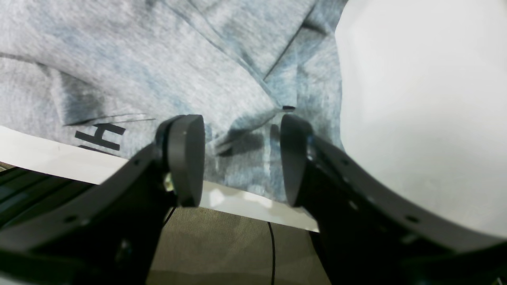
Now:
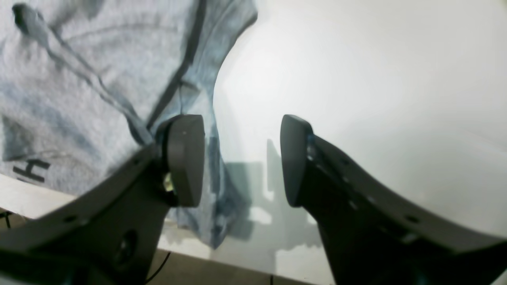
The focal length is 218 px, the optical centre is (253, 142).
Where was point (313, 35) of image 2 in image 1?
out of view
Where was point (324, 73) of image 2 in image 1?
out of view
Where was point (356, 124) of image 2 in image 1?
[376, 49]
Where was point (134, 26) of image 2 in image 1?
out of view
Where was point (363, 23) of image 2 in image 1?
out of view
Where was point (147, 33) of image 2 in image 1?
out of view
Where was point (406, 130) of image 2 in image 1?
[437, 60]
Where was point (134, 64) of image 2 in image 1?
out of view
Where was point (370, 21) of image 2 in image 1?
out of view
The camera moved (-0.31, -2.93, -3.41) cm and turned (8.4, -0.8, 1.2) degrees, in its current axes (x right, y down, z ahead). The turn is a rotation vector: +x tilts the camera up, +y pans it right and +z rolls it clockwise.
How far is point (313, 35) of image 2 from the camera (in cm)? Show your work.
In image 1: out of view, so can't triangulate
Depth by eye ≈ 18.5 cm
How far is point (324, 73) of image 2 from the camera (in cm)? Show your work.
In image 1: out of view, so can't triangulate
Depth by eye ≈ 19.0 cm
